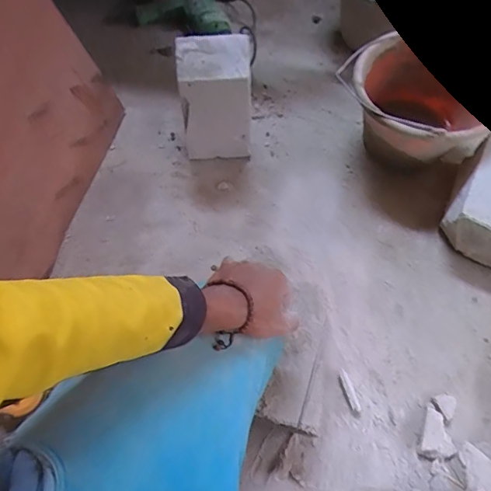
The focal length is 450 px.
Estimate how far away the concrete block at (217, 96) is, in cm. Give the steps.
Endpoints: (212, 35), (217, 158)
Real span ≈ 22.7 cm
Apparent span = √((217 - 212)² + (158 - 35)²) = 123 px
Distance from the camera = focal length × real span / apparent span = 450 × 22.7 / 123 = 83.0 cm
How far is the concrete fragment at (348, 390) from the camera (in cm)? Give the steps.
Endpoints: (341, 370), (358, 416)
Real span ≈ 7.4 cm
Apparent span = √((358 - 341)² + (416 - 370)²) = 49 px
Distance from the camera = focal length × real span / apparent span = 450 × 7.4 / 49 = 68.0 cm
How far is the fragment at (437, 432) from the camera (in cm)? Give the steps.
Endpoints: (431, 404), (431, 459)
Real span ≈ 8.0 cm
Apparent span = 459 - 404 = 55 px
Distance from the camera = focal length × real span / apparent span = 450 × 8.0 / 55 = 65.5 cm
